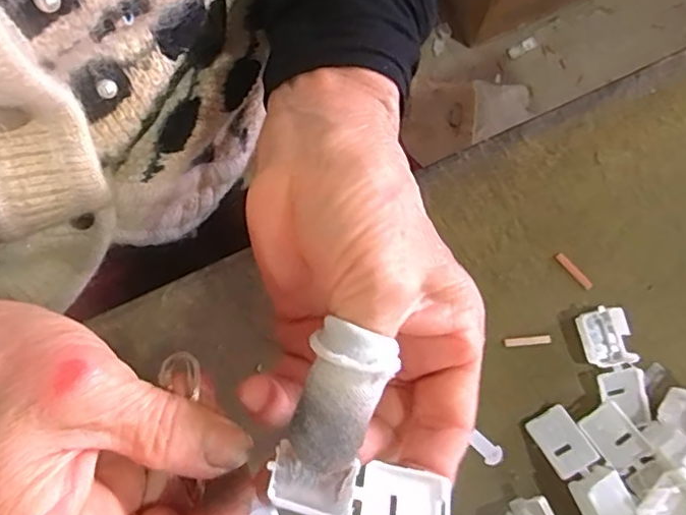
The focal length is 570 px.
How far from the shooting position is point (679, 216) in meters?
0.289

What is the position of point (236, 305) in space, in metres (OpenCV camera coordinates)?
(-0.052, 0.023, 0.277)

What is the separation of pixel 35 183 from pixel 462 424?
0.181 meters

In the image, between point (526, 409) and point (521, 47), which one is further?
point (521, 47)

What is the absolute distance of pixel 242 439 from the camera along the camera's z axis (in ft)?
0.613

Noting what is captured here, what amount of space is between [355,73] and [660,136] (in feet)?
0.584

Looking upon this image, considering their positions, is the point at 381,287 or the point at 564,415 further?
the point at 564,415

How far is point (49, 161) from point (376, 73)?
0.423 feet

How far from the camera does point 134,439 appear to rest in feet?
0.556

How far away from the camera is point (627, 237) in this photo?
0.287 metres

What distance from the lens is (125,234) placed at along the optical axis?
307 millimetres

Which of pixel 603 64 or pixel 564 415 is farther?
pixel 603 64

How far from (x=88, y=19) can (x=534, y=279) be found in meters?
0.225

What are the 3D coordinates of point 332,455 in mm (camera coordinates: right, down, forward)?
(-4, 58, 170)

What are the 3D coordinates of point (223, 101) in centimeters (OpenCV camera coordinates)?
(-6.3, -8.2, 29.0)

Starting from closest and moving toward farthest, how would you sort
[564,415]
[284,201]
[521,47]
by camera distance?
[284,201]
[564,415]
[521,47]

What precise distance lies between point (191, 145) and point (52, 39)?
115 millimetres

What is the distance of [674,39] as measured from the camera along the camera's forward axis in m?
1.049

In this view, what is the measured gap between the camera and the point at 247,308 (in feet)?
0.908

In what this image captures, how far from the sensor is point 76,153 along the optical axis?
20.9cm

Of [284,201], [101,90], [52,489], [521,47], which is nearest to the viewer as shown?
[52,489]

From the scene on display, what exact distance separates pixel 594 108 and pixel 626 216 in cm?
5.7

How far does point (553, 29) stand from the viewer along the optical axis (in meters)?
1.063
